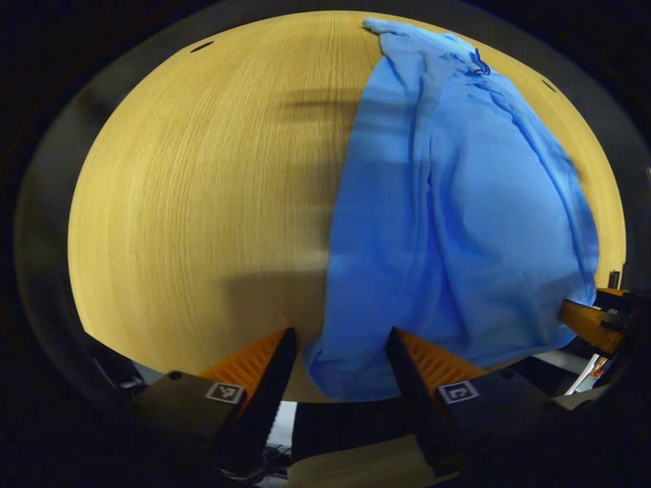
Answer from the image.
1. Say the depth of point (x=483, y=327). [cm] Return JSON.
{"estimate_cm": 11.1}
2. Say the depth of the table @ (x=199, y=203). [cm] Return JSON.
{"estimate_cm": 12.9}
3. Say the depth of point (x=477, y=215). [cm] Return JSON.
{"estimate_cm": 11.4}
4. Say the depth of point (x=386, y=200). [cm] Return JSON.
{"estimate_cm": 11.9}
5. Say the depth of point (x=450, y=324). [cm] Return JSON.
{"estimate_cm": 12.0}
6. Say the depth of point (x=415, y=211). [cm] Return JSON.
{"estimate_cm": 11.6}
